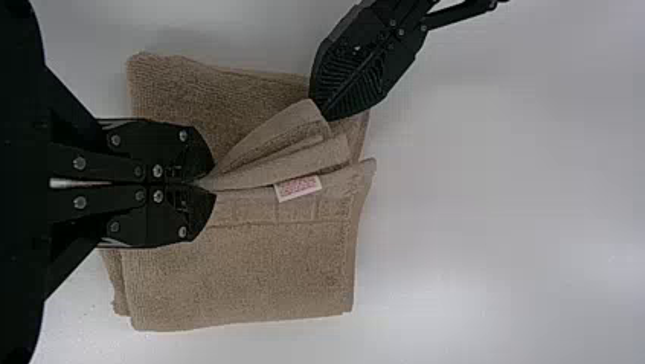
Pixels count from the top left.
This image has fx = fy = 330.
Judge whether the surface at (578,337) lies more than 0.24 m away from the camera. yes
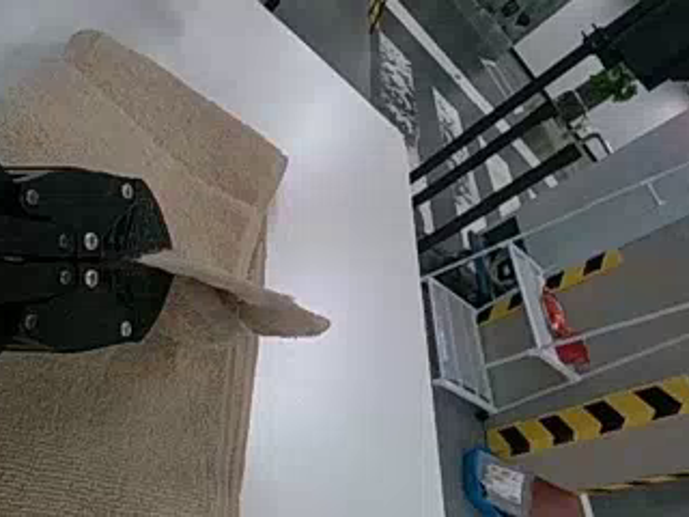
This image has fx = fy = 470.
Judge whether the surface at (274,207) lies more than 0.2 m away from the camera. yes
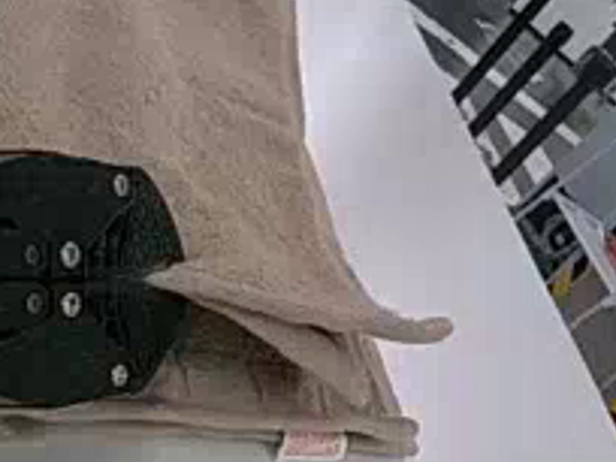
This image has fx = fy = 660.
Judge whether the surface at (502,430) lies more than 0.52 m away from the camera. no
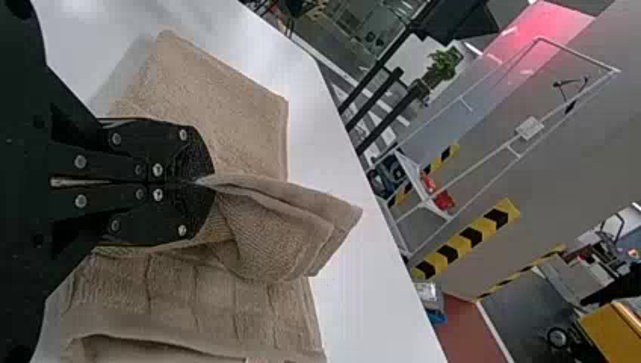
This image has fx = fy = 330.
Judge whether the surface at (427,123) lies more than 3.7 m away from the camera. no
